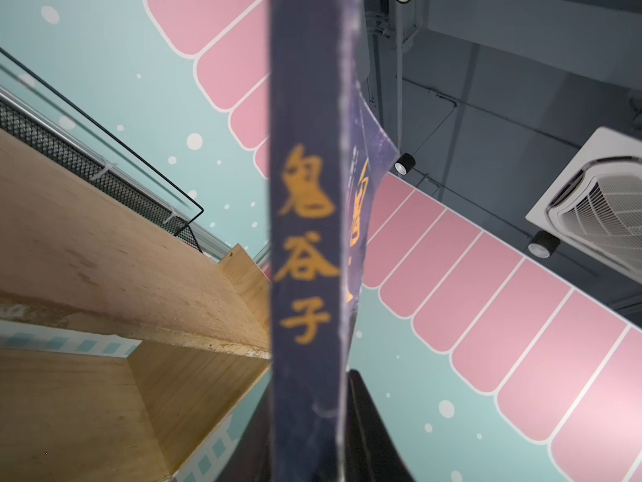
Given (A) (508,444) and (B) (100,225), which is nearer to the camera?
(B) (100,225)

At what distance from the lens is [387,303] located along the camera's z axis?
707 mm

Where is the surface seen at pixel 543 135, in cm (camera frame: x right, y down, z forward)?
(206.2, -91.6, 251.8)

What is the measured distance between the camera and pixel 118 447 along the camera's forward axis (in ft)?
1.148

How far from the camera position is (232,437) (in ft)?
0.215

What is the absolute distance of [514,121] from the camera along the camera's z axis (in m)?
2.629

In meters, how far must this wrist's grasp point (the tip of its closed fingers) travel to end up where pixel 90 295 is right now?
0.163

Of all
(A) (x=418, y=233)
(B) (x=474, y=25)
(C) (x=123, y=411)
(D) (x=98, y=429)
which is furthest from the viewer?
(B) (x=474, y=25)

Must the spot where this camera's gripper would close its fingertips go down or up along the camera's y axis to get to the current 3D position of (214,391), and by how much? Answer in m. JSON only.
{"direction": "down", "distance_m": 0.162}

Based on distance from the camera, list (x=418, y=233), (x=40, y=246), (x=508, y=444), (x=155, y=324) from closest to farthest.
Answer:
1. (x=40, y=246)
2. (x=155, y=324)
3. (x=508, y=444)
4. (x=418, y=233)

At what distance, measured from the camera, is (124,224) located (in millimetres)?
290

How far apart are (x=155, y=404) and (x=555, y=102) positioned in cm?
316.6

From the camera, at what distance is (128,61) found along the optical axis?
1.246 feet

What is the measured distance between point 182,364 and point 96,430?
0.119m

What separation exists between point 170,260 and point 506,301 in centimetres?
69.6

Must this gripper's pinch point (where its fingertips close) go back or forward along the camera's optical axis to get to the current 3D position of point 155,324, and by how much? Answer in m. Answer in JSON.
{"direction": "forward", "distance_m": 0.108}

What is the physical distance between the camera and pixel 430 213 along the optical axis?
0.763m

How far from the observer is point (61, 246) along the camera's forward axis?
17.9 cm

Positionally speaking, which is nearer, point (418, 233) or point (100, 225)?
point (100, 225)

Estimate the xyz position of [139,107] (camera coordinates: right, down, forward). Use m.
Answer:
(-0.292, -0.201, 0.419)

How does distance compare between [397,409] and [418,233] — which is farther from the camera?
[418,233]

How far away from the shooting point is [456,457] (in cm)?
56.3

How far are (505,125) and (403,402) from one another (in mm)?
3037

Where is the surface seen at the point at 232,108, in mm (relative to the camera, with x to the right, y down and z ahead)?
(-178, -249, 528)

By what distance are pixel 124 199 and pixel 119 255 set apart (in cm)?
26.8

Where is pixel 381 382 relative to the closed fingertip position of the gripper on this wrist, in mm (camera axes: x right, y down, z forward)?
(144, 262, 549)

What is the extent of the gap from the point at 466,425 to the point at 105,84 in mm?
861
